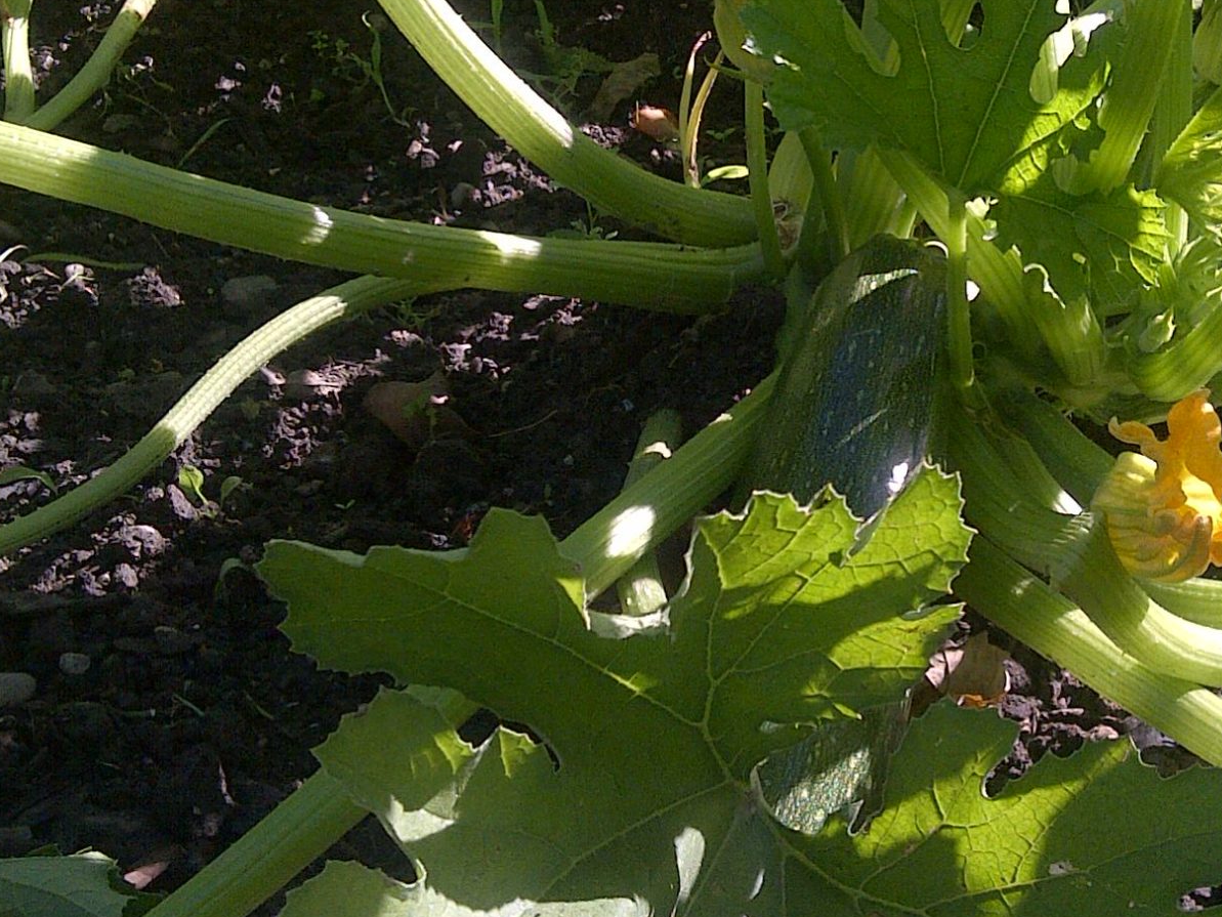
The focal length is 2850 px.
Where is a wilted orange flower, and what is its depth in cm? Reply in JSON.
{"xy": [1180, 499], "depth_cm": 100.2}
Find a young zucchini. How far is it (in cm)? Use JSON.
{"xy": [860, 381], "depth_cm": 105.5}
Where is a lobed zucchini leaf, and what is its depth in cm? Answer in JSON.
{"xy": [1015, 14], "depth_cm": 97.5}
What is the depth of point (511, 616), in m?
0.873
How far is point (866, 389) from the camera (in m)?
1.051
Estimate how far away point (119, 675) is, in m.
1.095
